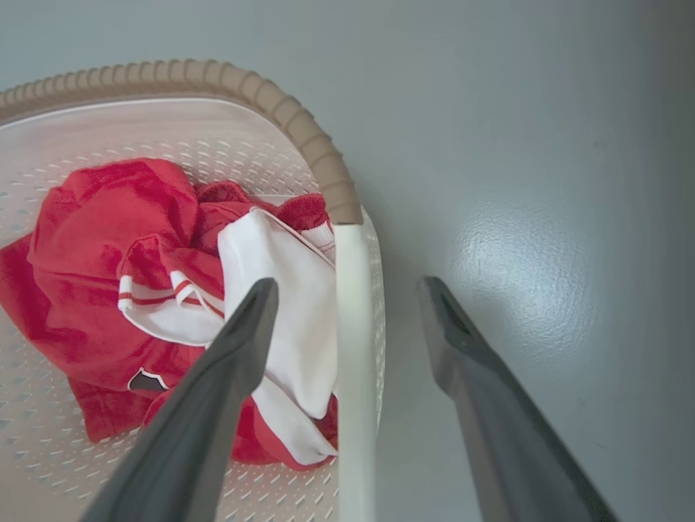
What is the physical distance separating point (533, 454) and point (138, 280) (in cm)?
18.8

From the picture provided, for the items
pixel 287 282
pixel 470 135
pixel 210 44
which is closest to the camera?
pixel 287 282

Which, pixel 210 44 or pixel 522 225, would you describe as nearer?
pixel 522 225

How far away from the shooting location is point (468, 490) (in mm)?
238

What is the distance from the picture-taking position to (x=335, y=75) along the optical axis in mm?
260

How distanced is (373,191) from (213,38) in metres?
0.19

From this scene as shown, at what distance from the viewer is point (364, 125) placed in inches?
9.94

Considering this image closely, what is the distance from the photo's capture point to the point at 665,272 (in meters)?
0.20

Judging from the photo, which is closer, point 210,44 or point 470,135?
point 470,135

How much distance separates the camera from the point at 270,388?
20.9 centimetres

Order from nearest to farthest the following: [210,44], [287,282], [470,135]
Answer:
[287,282]
[470,135]
[210,44]

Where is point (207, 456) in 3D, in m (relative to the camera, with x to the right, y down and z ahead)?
(-0.025, 0.035, 0.063)

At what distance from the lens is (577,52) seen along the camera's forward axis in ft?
0.71

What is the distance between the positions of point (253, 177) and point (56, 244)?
0.404 ft

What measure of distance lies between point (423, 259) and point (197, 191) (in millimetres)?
152

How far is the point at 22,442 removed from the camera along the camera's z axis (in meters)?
0.22

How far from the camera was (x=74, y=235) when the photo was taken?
19.9cm

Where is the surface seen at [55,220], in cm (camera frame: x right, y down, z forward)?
(-17.8, -2.4, 20.4)

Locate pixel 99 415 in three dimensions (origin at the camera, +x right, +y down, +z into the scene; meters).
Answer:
(-0.183, 0.115, 0.250)

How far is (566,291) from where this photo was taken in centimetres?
21.9

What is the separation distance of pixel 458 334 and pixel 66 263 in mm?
224

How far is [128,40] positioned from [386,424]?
0.38 meters
